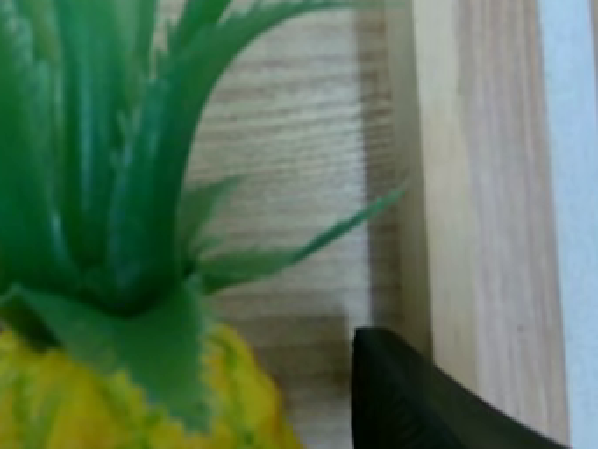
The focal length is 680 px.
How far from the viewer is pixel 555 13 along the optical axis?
148 millimetres

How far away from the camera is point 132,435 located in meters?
0.07

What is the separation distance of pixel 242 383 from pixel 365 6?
0.08 m

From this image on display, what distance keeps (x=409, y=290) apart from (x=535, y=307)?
0.04 meters

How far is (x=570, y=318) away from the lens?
0.15 metres

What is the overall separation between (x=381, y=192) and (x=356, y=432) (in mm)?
45

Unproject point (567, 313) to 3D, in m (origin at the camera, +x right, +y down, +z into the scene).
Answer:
(0.057, 0.019, 0.153)

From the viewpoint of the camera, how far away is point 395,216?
0.13m

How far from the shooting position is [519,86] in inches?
5.82

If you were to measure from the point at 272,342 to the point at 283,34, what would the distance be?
0.06 m

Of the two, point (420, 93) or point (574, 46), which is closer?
point (420, 93)

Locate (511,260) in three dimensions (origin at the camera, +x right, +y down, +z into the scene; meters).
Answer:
(0.045, 0.007, 0.150)

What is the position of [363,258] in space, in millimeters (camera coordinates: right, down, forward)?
(12, 6, 135)

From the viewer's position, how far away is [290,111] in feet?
0.43

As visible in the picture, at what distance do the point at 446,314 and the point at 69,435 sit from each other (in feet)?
0.23

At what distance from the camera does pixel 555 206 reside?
15.1 cm

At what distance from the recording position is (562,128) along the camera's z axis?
0.493 feet

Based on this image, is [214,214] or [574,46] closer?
[214,214]

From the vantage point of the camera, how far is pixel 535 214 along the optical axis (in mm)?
150

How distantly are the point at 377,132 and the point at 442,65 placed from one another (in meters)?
0.02
